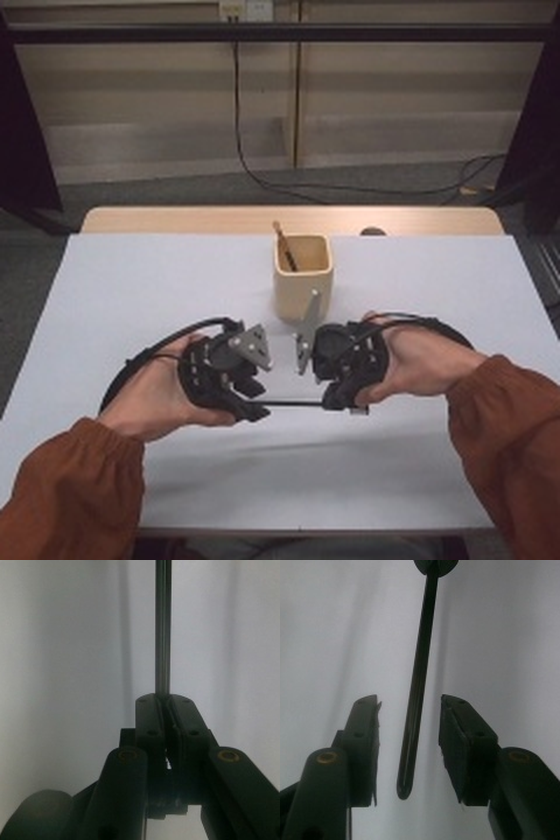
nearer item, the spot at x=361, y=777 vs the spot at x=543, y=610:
the spot at x=361, y=777
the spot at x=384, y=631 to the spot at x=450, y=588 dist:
0.067 meters
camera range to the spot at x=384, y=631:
0.197 meters
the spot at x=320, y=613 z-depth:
0.193 meters
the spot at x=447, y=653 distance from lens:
0.199 meters
